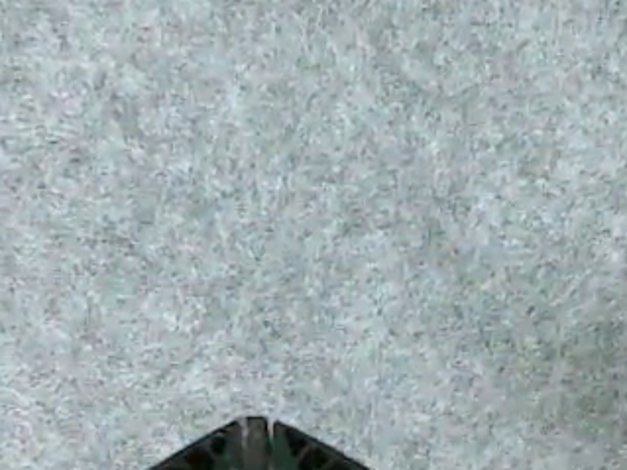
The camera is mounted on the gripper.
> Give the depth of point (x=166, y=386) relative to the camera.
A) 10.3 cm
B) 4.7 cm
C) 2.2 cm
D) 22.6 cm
D
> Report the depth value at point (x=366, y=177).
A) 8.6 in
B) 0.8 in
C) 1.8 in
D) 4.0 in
A
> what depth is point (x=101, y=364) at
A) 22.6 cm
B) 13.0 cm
A
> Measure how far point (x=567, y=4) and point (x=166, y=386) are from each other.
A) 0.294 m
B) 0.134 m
B
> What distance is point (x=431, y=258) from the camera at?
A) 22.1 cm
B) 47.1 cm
A
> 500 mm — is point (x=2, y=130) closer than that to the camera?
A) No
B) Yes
B
